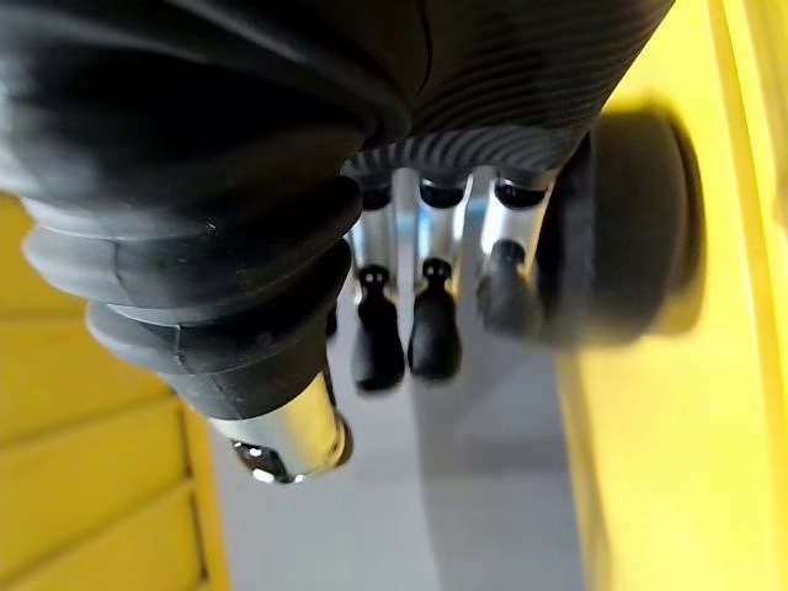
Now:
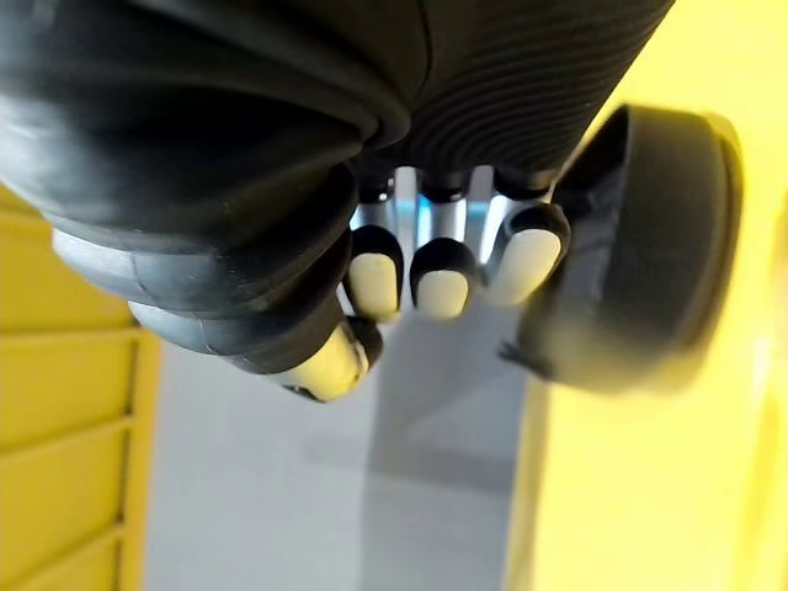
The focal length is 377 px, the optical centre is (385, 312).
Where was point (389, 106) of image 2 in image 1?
on the gripper
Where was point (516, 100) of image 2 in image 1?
on the gripper
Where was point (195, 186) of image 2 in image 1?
on the gripper
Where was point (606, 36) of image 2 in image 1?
on the gripper
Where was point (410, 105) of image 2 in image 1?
on the gripper
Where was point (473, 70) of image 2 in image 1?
on the gripper
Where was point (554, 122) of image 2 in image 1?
on the gripper
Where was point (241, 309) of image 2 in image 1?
on the gripper
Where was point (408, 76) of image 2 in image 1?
on the gripper
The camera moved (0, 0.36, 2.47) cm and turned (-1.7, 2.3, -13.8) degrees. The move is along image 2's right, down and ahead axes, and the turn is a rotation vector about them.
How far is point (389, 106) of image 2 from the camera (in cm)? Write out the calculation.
Match in image 1: it moves with the camera, so can't triangulate
Depth: about 6.2 cm
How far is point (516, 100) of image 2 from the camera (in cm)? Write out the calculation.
Match in image 1: it moves with the camera, so can't triangulate
Depth: about 6.9 cm
